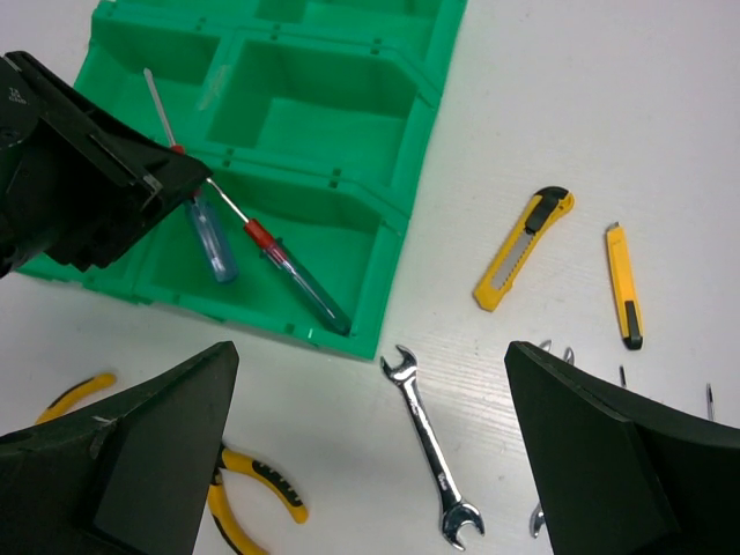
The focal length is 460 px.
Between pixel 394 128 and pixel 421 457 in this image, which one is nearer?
pixel 421 457

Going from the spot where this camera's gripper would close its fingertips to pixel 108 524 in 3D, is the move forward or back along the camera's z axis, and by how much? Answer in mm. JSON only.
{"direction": "back", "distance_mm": 70}

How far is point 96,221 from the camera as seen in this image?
24.2cm

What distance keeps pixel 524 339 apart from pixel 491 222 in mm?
104

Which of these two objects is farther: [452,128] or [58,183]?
[452,128]

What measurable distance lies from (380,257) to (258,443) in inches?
7.10

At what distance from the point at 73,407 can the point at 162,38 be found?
1.100ft

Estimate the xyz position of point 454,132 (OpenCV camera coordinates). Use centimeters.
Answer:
(7.4, -13.9, 42.5)

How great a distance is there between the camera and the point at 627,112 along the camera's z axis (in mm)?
413

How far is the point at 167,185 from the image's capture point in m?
0.272

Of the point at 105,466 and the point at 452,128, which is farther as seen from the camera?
the point at 452,128

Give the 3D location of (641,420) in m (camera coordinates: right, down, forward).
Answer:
(0.048, 0.025, 0.081)

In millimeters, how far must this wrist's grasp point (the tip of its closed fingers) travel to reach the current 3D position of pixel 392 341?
232

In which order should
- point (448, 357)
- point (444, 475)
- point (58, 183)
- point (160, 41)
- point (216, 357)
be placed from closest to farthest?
point (216, 357) → point (58, 183) → point (444, 475) → point (448, 357) → point (160, 41)

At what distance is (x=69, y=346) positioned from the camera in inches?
15.95

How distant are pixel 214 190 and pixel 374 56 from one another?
0.167 meters

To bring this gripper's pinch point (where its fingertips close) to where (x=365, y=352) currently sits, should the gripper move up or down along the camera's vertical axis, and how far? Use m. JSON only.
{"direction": "down", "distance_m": 0.030}

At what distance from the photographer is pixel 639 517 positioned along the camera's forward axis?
0.247 ft

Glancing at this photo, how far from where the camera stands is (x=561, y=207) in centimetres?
38.6

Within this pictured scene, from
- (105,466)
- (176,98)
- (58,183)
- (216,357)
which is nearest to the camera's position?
(105,466)

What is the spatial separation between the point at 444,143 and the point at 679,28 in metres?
0.254

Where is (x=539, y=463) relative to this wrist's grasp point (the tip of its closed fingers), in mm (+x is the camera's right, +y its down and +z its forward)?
(46, 26, -27)

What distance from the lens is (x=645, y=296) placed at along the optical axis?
0.368 m

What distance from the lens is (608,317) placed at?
0.366m

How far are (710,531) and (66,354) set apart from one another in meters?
0.471

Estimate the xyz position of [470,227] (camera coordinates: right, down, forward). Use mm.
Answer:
(83, -47, 399)

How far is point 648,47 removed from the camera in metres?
0.428
